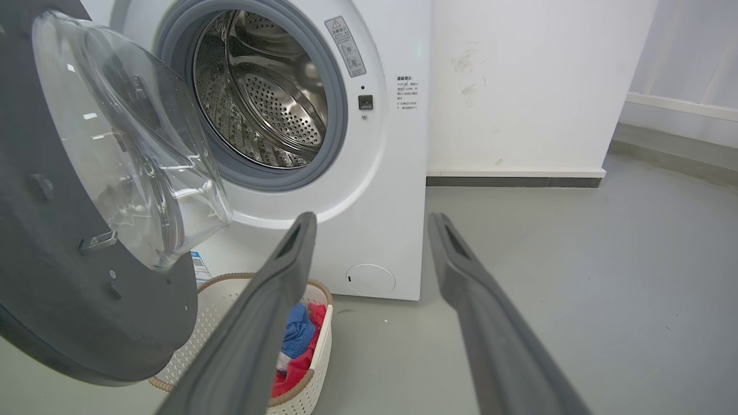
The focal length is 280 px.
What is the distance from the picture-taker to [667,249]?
2.521 feet

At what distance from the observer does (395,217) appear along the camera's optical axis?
538 millimetres

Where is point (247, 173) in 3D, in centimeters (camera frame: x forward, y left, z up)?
(57.7, 24.2, 6.2)

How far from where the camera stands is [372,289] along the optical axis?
2.190 feet

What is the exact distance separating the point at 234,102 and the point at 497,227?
90.8cm

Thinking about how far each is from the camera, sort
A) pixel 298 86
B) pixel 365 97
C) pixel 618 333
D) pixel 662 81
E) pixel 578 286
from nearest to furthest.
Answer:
pixel 365 97
pixel 618 333
pixel 578 286
pixel 298 86
pixel 662 81

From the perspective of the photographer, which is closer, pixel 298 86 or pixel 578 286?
pixel 578 286

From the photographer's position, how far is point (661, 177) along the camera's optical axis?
42.30 inches

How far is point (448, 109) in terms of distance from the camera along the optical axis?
98.3cm

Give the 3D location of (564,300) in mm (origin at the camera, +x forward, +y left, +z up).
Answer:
(674, -480, -232)

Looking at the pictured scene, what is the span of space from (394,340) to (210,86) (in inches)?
31.15

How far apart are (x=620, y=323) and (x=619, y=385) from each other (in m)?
0.153

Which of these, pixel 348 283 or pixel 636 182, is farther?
pixel 636 182

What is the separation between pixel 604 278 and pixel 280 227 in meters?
0.817

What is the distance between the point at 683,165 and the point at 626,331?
103.1cm

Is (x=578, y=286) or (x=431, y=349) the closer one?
(x=431, y=349)

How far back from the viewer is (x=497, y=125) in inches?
38.94

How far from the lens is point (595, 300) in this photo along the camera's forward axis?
0.664 m

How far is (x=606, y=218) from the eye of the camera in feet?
2.978

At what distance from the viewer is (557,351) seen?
0.562 meters

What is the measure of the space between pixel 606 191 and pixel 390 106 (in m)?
1.051

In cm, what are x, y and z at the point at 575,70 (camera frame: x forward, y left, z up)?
(87.1, -66.0, 42.2)

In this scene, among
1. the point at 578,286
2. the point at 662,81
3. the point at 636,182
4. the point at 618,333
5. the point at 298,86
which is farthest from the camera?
the point at 662,81
